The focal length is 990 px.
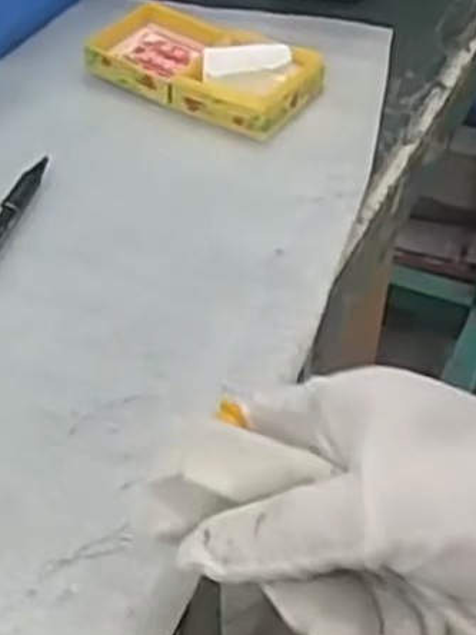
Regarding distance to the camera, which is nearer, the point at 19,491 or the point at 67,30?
the point at 19,491

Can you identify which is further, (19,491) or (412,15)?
(412,15)

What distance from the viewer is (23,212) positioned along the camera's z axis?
0.416 metres

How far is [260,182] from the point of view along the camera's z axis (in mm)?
438

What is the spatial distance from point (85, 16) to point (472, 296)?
2.556 feet

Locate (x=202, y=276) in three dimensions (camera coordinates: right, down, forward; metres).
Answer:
(-0.015, -0.016, 0.398)

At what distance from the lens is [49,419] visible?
345mm

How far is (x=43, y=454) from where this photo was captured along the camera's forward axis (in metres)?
0.335

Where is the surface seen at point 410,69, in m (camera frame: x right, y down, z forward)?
(0.083, -0.120, 0.505)

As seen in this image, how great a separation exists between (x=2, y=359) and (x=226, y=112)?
0.170 metres

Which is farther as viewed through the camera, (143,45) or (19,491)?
(143,45)

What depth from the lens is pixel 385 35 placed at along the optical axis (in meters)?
0.525

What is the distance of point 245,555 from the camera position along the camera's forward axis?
255 millimetres

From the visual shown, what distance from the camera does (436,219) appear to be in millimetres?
1278

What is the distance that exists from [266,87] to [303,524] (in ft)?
0.862

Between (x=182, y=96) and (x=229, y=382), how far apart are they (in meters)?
0.173

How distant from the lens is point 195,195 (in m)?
0.434

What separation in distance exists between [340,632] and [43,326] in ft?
0.585

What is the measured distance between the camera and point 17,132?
468 mm

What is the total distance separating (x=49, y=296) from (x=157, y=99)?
13.8 centimetres

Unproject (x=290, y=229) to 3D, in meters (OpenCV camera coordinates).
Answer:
(0.021, -0.036, 0.414)
